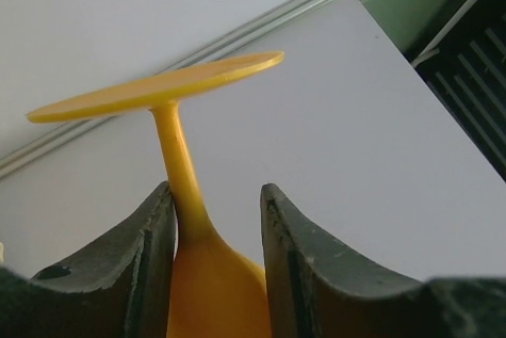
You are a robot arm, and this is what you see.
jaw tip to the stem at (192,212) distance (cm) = 4
